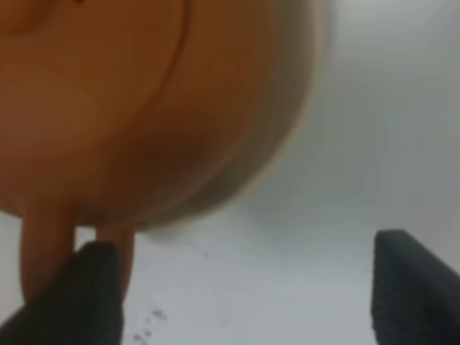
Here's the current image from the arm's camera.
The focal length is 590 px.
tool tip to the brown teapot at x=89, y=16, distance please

5.6 centimeters

